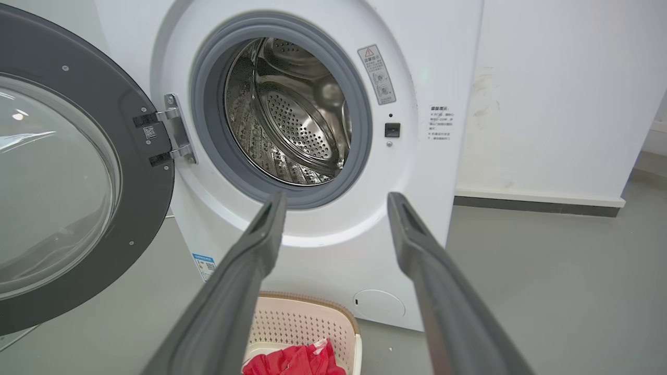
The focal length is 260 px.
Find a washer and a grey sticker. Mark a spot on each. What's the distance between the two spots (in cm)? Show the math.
Washer: pixel (256, 98), depth: about 83.8 cm
Grey sticker: pixel (369, 52), depth: about 35.1 cm
Difference across the image: about 31.1 cm
Depth difference = 83.8 - 35.1 = 48.7 cm
Distance = sqrt(difference across the image^2 + depth difference^2) = sqrt(31.1^2 + 48.7^2) = 57.8 cm
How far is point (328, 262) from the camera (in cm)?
54.6
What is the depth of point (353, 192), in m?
0.468
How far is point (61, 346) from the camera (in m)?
0.630
